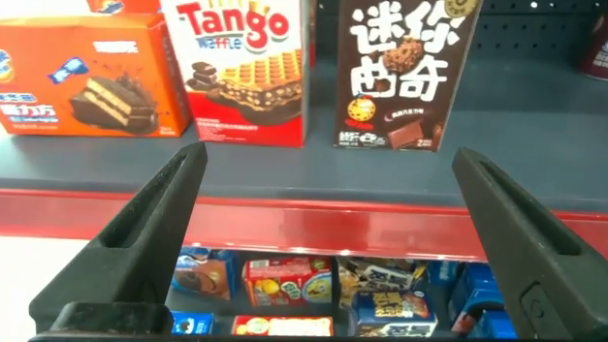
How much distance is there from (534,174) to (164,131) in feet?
0.987

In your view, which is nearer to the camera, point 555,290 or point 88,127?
point 555,290

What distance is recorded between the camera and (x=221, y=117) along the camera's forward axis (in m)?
0.252

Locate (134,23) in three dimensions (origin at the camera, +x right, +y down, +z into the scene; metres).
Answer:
(-0.121, -0.105, 0.227)

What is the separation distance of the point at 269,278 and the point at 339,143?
33.0 centimetres

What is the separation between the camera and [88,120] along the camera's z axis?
27.3 cm

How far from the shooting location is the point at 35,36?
23.7cm

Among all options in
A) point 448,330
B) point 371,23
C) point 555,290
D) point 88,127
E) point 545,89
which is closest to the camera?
point 555,290

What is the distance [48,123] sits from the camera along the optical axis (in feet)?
0.924

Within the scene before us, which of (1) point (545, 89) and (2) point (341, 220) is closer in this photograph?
(2) point (341, 220)

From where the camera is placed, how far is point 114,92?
0.831 feet

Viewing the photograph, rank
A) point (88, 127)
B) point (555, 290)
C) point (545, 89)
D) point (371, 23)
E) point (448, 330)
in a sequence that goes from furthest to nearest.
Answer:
point (448, 330) > point (545, 89) > point (88, 127) > point (371, 23) > point (555, 290)

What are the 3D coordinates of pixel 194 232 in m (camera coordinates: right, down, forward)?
(-0.082, 0.046, 0.239)

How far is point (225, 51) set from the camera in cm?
22.0

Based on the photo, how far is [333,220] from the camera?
8.92 inches

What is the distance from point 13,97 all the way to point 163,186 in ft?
0.905

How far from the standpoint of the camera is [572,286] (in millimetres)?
69

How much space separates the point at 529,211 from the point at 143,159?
0.258 m

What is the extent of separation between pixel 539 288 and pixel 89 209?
266 millimetres

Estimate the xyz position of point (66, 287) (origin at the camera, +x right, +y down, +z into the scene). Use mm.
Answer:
(-50, 25, 66)

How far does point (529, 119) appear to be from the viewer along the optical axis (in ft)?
1.012

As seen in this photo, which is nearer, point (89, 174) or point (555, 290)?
point (555, 290)

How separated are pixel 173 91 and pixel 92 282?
0.214 metres
